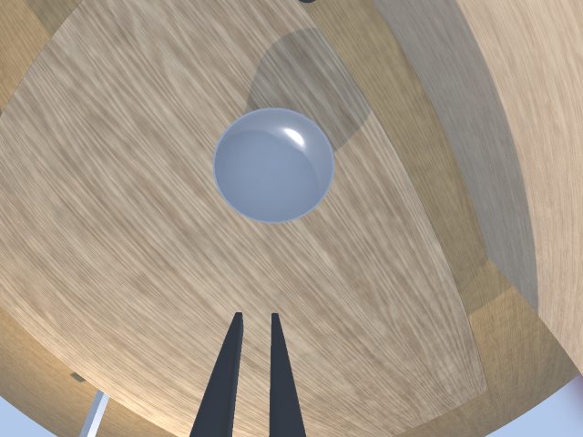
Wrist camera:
In this picture, how far from the camera is the bowl at pixel (273, 165)? Roughly is fine.
Answer: Roughly 469 mm.
Camera distance of the surface at (312, 196)? Roughly is fine.
Answer: Roughly 458 mm.
What's the distance to the surface at (339, 259) from the camera position? Roughly is fine.
Answer: Roughly 560 mm.
between the surface at (559, 167) and the surface at (249, 115) which is further from camera
Answer: The surface at (559, 167).
Are the camera and the surface at (55, 83) separated by more than 900 mm?
Answer: No.
The surface at (403, 365) from the bowl at pixel (273, 165), distance? Roughly is fine.
Answer: Roughly 637 mm.
